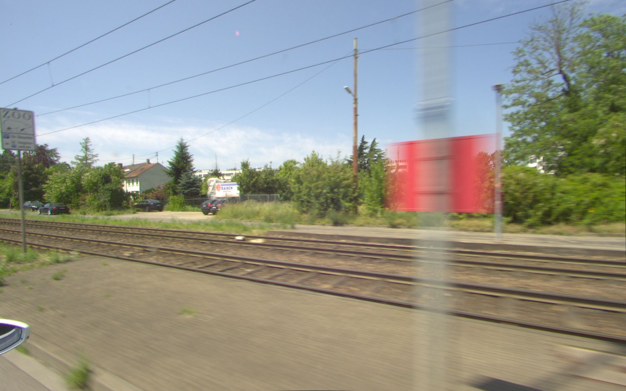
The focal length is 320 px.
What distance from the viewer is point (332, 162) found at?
21.4m

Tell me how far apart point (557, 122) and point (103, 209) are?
4278cm

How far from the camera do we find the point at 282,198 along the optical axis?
35075 millimetres

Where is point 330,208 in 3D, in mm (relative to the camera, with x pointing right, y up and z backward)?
(1065, -420, -20443)

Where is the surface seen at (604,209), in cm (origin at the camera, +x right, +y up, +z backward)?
(1230, -33, -1351)

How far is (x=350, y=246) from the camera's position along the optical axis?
1037 centimetres

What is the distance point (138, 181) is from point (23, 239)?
2624 inches

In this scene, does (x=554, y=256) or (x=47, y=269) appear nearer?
(x=47, y=269)

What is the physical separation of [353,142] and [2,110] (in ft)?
55.0

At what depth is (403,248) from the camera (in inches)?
373

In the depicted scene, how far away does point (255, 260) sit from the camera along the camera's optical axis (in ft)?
25.9

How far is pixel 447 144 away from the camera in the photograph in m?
1.81

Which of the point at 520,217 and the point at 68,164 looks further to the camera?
the point at 68,164

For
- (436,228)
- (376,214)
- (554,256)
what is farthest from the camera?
(376,214)

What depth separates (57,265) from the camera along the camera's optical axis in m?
6.94

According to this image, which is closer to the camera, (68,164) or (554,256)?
(554,256)

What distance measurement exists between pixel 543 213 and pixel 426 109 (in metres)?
15.7

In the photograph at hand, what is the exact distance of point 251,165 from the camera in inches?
1350

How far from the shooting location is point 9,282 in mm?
5667

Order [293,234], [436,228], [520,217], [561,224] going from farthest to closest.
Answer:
[520,217] → [561,224] → [293,234] → [436,228]

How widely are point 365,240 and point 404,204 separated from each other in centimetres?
890

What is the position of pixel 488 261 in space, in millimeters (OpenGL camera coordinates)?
(4388, -1442, -8013)

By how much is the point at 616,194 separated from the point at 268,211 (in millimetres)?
19422
